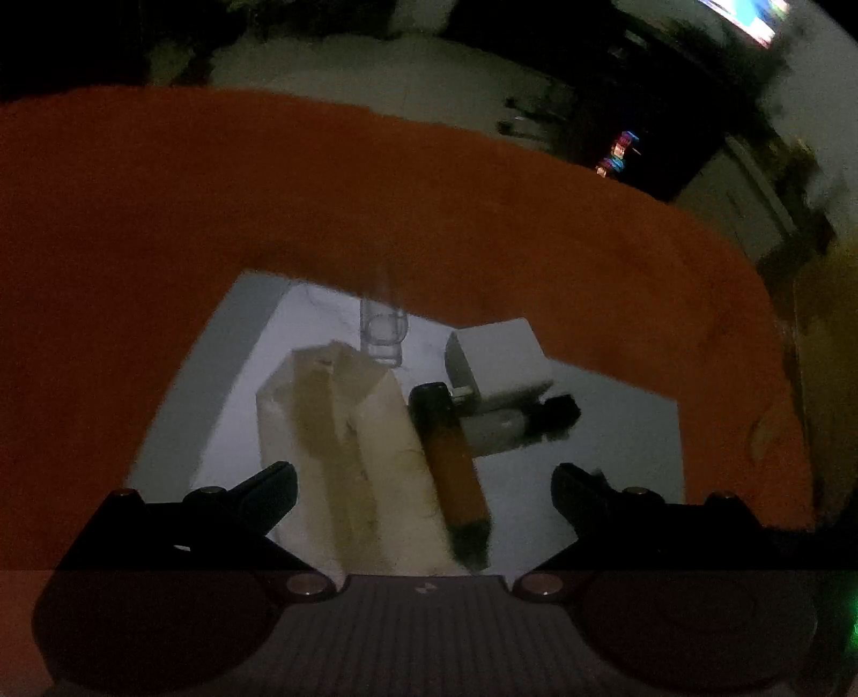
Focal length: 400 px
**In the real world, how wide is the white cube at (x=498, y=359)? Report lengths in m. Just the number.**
0.070

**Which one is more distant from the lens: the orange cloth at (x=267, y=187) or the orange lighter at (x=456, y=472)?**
orange cloth

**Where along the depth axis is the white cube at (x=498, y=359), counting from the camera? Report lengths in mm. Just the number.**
267

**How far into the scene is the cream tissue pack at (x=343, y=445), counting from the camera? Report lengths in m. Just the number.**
0.208

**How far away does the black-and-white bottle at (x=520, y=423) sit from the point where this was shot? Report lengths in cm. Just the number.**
26.5

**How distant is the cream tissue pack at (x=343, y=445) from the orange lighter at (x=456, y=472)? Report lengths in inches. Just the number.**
2.7

